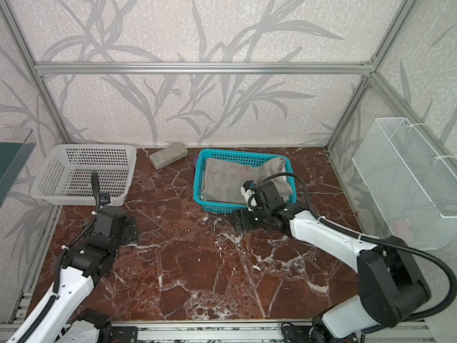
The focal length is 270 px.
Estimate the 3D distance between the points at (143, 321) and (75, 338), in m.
0.253
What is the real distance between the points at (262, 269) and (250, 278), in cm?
5.1
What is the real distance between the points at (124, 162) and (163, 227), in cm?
33.9
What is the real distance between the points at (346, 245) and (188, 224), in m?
0.578
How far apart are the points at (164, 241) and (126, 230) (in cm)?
25.4
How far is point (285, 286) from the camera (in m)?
0.857
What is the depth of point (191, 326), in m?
0.795
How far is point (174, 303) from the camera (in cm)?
82.9
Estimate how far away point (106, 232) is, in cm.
59.5
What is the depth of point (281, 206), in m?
0.720
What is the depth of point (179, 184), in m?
1.125
